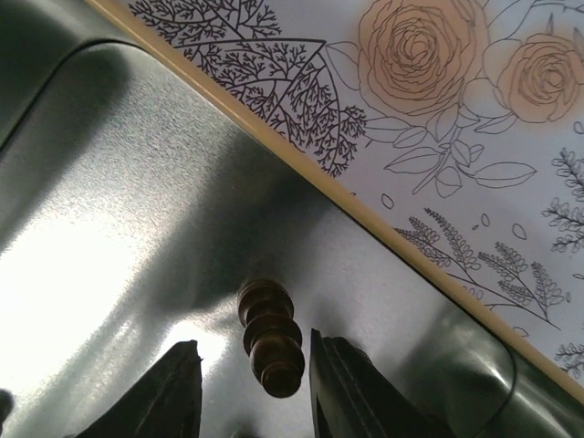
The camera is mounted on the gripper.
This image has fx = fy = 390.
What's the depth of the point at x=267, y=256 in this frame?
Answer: That's 122 mm.
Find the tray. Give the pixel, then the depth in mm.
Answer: x=50, y=228, 109 mm
